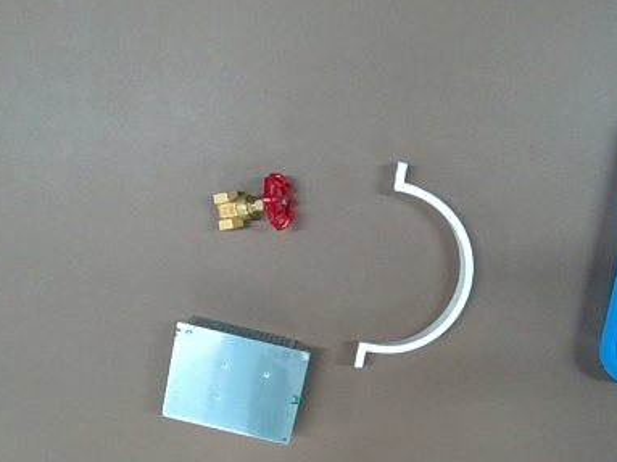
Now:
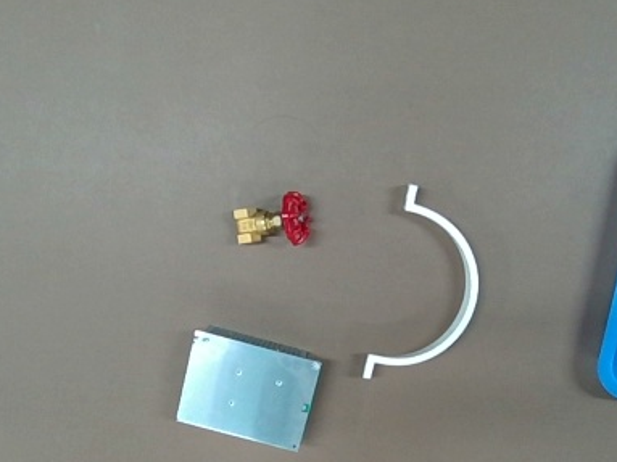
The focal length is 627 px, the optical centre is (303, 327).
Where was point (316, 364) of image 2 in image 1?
[305, 354]
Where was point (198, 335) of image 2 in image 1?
[181, 327]
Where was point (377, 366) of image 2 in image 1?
[369, 354]
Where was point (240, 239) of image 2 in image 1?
[221, 224]
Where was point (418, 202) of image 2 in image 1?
[407, 180]
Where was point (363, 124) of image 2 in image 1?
[348, 98]
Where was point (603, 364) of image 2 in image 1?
[605, 347]
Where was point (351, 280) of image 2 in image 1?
[340, 265]
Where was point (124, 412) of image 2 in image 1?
[109, 407]
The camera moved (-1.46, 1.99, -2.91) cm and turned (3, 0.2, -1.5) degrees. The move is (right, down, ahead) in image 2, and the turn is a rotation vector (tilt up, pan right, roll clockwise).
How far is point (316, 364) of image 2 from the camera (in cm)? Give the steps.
In image 1: (305, 354)
Lens distortion: small
Corrected for the turn = (305, 354) rotated by (-3, -0.2, 1.5) degrees = (302, 387)
Shift in y = 387 − 364 = 23 px
Pixels from centre = 387 − 327 = 60 px
Depth = (focal length × move down − pixels from centre × move ahead) / shift = (627 × 1.99 − 60 × (-2.91)) / 23 = (1247.73 − (-174.6)) / 23 = 1422.33 / 23 = 61.8 cm
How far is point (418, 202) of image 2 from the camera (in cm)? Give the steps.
In image 1: (407, 180)
Lens distortion: small
Corrected for the turn = (407, 180) rotated by (-3, -0.2, 1.5) degrees = (407, 217)
Shift in y = 217 − 202 = 15 px
Pixels from centre = 217 − 327 = -110 px
Depth = (focal length × move down − pixels from centre × move ahead) / shift = (627 × 1.99 − (-110) × (-2.91)) / 15 = (1247.73 − 320.1) / 15 = 927.63 / 15 = 61.8 cm
